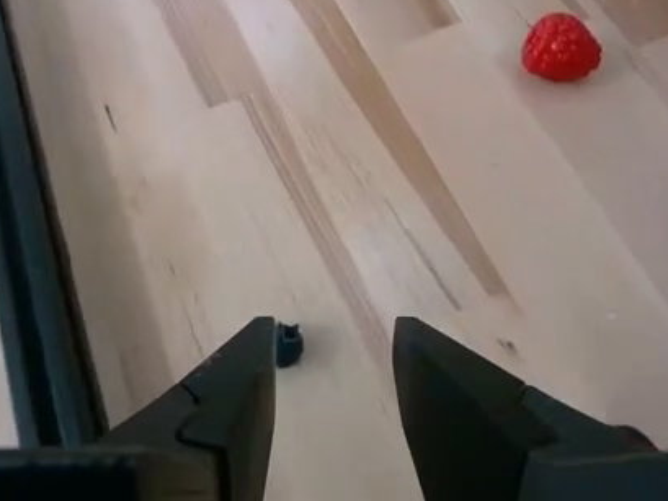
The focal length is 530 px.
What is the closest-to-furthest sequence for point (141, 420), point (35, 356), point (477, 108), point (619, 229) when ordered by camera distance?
point (141, 420), point (35, 356), point (619, 229), point (477, 108)

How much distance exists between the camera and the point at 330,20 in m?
0.236

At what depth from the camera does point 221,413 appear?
0.065 m

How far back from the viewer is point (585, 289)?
182mm

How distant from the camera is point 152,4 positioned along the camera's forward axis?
246 mm

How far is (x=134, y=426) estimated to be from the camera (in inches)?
2.39

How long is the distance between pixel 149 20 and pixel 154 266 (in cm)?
12.6

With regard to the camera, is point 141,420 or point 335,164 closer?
point 141,420

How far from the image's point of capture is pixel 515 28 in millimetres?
229

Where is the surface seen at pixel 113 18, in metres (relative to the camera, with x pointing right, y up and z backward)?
(-0.105, 0.110, -0.243)

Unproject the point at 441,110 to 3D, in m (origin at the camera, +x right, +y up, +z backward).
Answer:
(0.042, 0.056, -0.214)

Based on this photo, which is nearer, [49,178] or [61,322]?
[61,322]

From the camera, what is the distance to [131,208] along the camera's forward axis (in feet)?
0.661

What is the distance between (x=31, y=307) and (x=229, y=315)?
0.066 metres

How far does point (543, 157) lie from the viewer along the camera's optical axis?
0.203m

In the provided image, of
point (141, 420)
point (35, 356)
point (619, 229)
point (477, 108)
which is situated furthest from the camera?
point (477, 108)

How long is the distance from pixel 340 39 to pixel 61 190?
0.134 m

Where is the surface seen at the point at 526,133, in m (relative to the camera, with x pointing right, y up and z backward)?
(0.073, 0.045, -0.208)

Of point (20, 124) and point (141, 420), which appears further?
point (20, 124)

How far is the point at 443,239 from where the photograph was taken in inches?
7.54

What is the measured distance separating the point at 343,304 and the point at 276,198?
4.9 centimetres

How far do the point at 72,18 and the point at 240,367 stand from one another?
0.238 metres

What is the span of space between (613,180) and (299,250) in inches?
4.57
